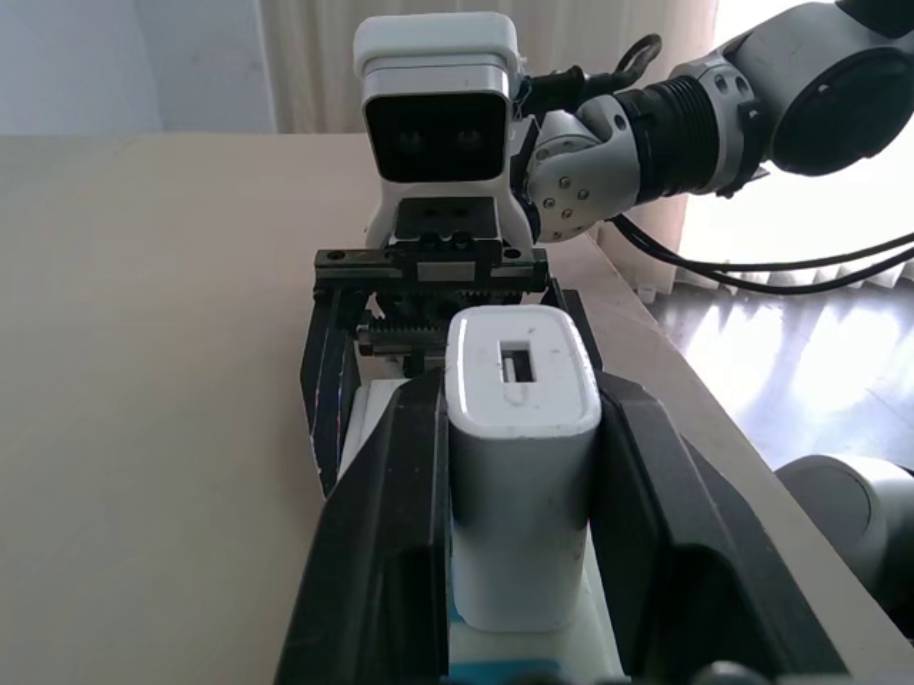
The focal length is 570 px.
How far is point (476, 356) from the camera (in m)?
0.09
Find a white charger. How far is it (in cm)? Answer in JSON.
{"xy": [521, 393], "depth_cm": 8.3}
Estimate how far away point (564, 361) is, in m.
0.09
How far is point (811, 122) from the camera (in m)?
0.24
